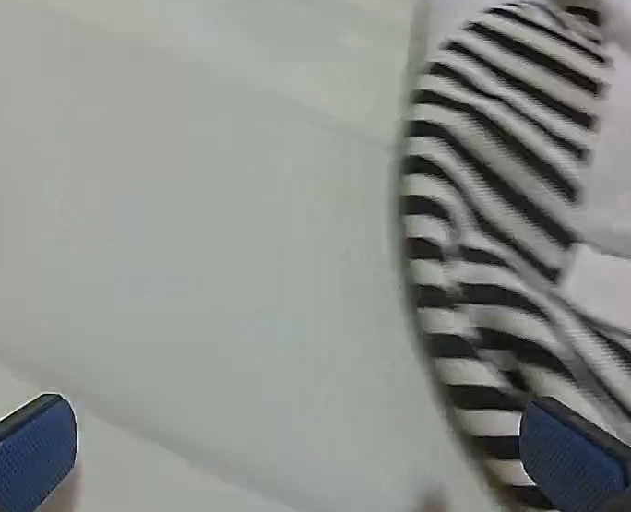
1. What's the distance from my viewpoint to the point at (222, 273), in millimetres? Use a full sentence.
From the lens, the point at (222, 273) is about 202 millimetres away.
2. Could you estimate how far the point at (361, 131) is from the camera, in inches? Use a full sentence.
The camera sees the point at (361, 131) at a depth of 9.8 inches.
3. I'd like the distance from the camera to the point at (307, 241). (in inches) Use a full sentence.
The point at (307, 241) appears at a camera distance of 8.5 inches.
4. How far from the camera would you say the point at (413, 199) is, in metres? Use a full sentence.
Looking through the camera, the point at (413, 199) is about 0.224 metres away.
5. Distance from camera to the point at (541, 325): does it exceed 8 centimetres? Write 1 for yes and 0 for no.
1
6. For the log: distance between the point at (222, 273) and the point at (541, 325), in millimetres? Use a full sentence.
A straight line from the point at (222, 273) to the point at (541, 325) would be 95 millimetres long.
